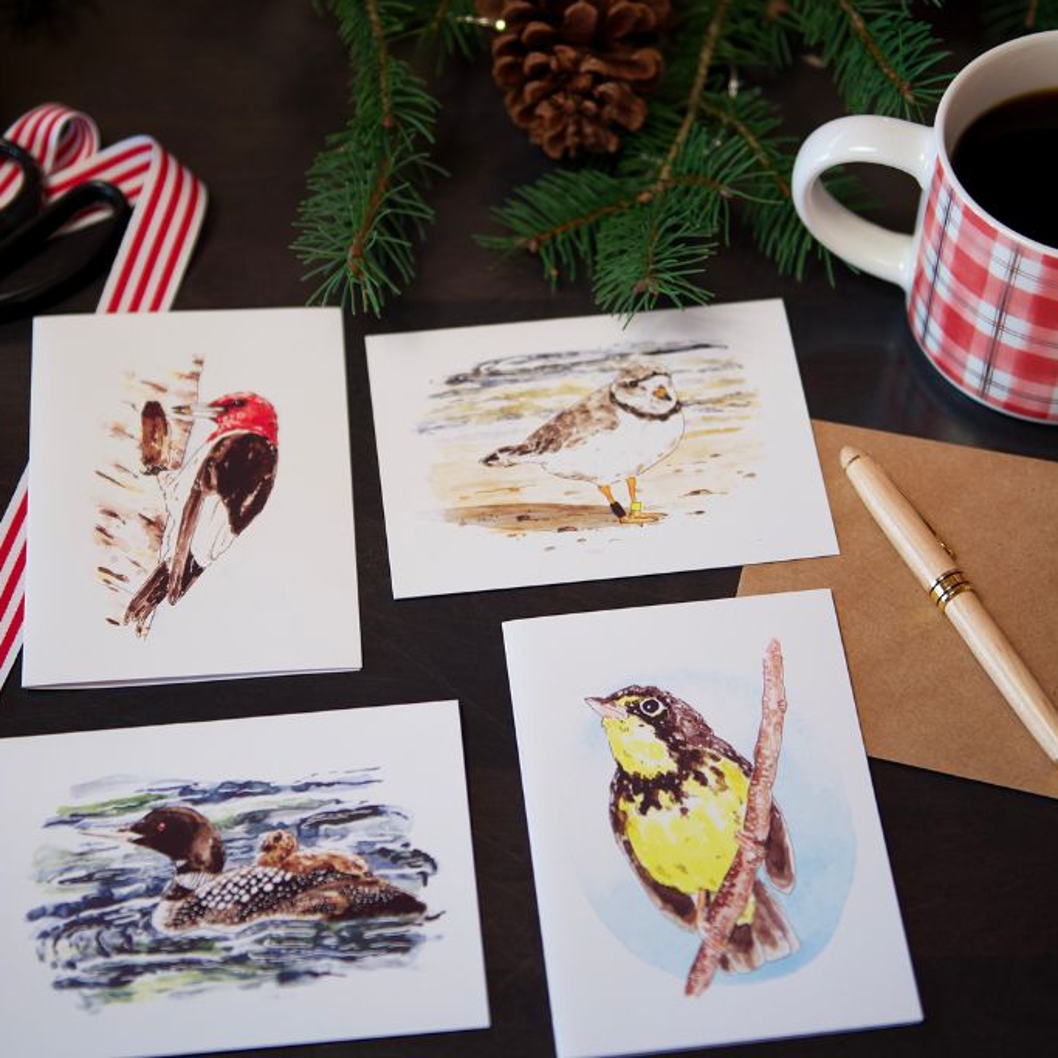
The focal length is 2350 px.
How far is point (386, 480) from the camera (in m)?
0.722
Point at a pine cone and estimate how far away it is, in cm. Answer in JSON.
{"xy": [577, 25], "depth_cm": 74.6}
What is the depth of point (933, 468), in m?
0.722
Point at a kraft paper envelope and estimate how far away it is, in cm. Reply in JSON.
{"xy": [1052, 603], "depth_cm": 69.7}
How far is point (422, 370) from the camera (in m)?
0.743
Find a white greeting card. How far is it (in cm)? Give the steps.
Pixel: (592, 449)
Edge pixels: (381, 460), (809, 439)
Size in the image = sqrt((809 - 381)**2 + (460 - 439)**2) = 429 px
Physical size ~ 13.3 cm
Depth = focal length * physical size / size in the image = 2350 * 13.3 / 429 = 72.9 cm
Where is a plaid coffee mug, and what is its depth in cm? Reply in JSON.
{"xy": [1018, 281], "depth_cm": 67.9}
